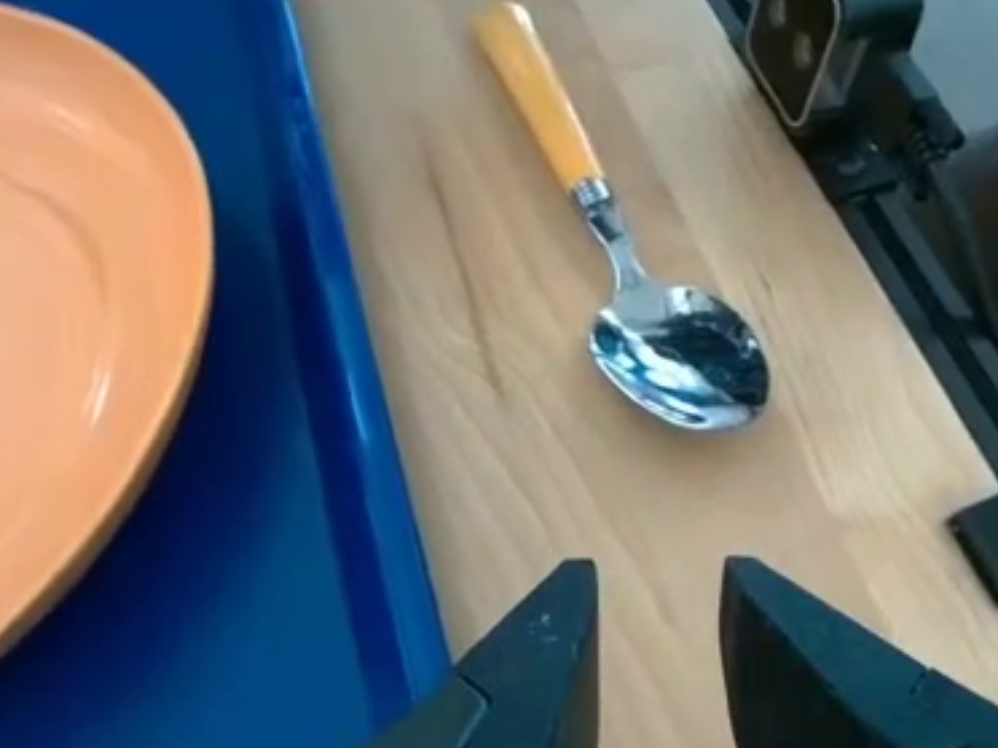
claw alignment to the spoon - right: 19 mm / up: 0 mm
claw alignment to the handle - left: 34 mm / up: 91 mm
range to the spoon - 244 mm
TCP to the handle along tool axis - 243 mm
